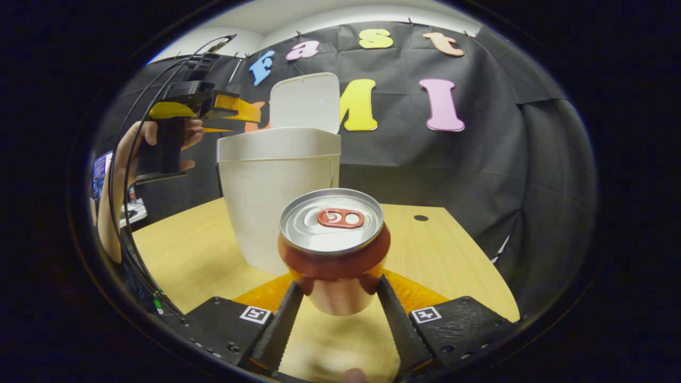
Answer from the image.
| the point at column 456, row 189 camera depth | 23 inches |
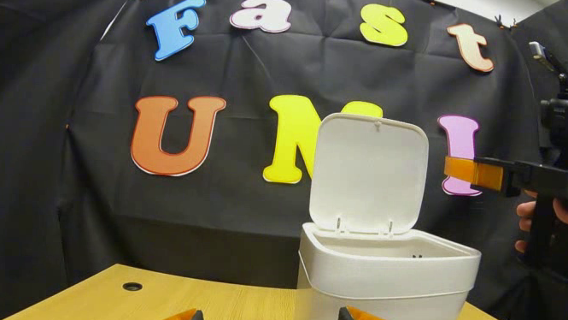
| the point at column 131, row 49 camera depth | 33 inches |
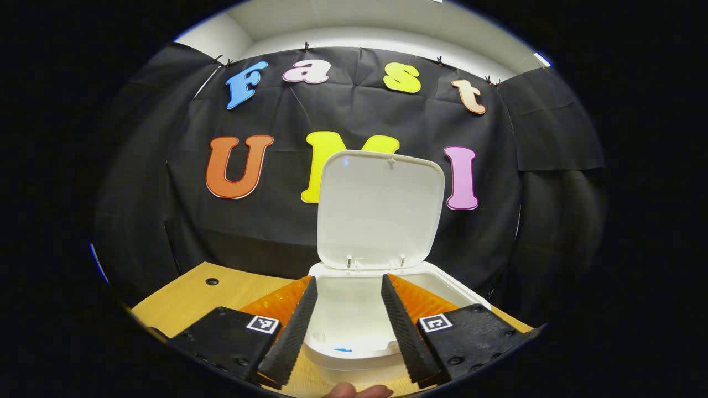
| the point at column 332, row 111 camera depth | 23 inches |
